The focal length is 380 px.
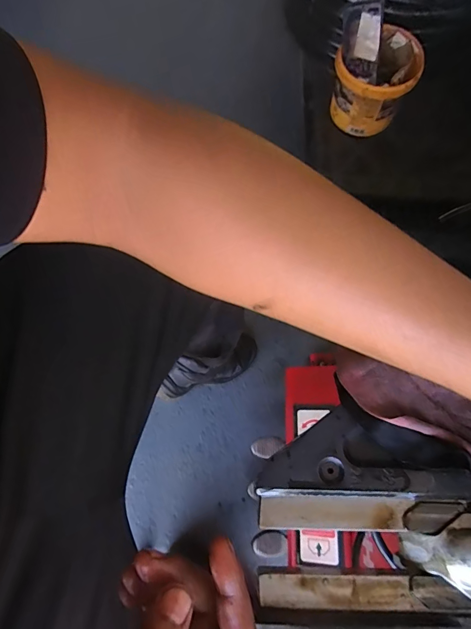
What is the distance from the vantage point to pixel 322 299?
177 mm

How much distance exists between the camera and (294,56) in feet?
3.484

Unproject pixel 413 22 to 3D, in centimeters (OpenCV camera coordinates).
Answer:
(41.2, -67.3, 87.6)

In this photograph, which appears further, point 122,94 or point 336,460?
point 336,460

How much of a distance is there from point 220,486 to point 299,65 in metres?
1.123

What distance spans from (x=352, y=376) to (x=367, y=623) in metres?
0.151

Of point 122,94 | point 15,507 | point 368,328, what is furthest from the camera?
point 15,507

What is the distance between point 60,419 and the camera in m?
0.349

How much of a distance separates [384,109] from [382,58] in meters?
0.111

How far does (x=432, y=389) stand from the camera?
0.884 ft

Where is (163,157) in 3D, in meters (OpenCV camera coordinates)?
(-0.031, -0.068, 0.164)

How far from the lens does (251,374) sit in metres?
0.913

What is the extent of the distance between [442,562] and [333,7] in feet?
3.629

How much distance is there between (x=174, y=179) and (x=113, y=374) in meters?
0.258

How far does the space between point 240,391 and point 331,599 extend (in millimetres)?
663

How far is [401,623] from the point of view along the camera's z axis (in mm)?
232

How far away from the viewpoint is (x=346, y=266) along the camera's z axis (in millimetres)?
172

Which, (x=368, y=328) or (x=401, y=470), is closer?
(x=368, y=328)

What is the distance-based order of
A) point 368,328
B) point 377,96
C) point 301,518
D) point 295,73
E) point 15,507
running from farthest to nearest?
point 295,73 > point 377,96 > point 15,507 > point 301,518 > point 368,328

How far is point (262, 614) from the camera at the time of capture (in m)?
0.234

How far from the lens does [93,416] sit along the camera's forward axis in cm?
36.5

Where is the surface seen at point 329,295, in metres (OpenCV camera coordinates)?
(0.044, -0.009, 0.176)

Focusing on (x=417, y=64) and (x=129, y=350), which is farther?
(x=417, y=64)
